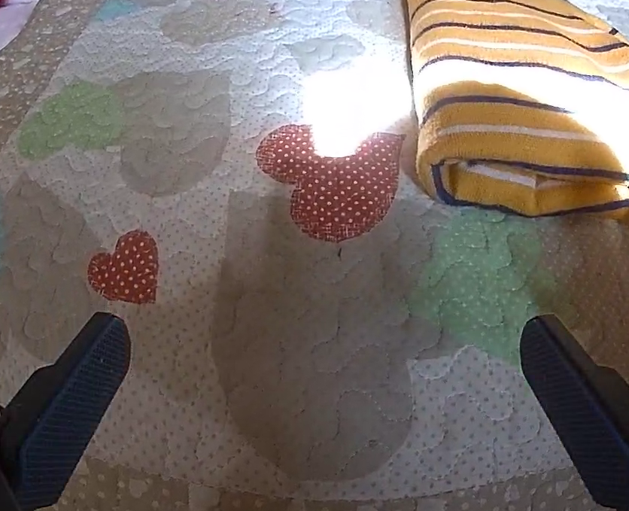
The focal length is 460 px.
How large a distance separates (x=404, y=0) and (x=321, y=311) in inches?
13.68

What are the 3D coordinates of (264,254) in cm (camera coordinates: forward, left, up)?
(23.3, 2.5, 0.0)

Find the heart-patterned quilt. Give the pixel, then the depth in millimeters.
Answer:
(211, 247), 234 millimeters

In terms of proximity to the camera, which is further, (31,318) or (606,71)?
(606,71)

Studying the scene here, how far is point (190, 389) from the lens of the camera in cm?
19.0

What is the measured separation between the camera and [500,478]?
0.176 m

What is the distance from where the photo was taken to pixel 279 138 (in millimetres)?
285

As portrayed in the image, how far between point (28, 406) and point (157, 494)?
0.121 metres

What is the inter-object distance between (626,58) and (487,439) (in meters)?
0.271

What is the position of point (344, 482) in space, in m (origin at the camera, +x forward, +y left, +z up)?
(0.176, -0.012, -0.095)

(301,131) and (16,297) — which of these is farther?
(301,131)

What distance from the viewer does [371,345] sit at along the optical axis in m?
0.207

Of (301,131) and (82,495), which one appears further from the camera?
(301,131)

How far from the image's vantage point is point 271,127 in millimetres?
290

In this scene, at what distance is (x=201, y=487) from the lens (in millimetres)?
172

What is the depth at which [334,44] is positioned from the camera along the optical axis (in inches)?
13.75

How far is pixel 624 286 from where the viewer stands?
0.224 m

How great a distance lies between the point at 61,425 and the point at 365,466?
13.5 cm
